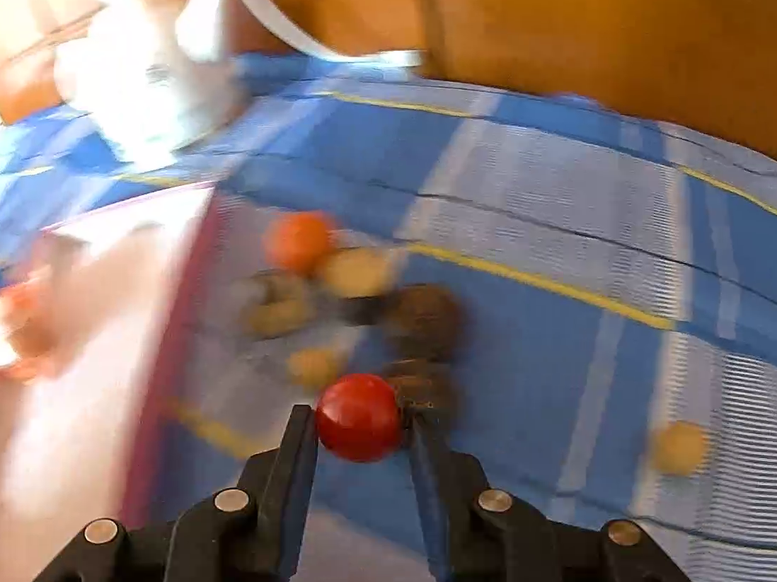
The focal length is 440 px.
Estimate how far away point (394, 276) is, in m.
0.250
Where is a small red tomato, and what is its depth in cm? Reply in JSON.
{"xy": [357, 412], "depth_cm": 11.0}
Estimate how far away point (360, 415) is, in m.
0.110
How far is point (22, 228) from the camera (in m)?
0.390
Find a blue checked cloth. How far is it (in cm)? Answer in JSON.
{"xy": [644, 275], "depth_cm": 21.7}
